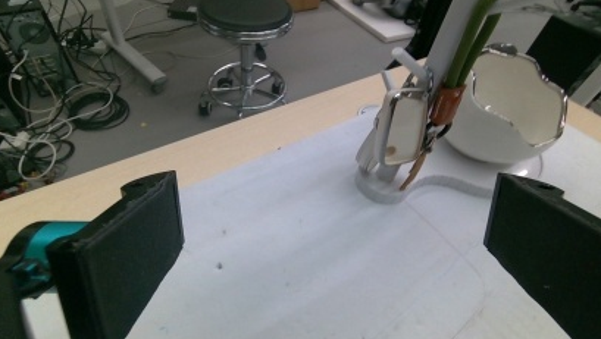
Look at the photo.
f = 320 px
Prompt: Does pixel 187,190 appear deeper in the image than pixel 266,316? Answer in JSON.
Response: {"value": true}

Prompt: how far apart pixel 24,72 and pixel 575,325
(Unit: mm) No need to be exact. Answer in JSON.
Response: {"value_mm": 1579}

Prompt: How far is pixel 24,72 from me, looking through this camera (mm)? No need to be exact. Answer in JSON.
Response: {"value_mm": 1162}

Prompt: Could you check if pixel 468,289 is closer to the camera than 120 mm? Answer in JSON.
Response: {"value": false}

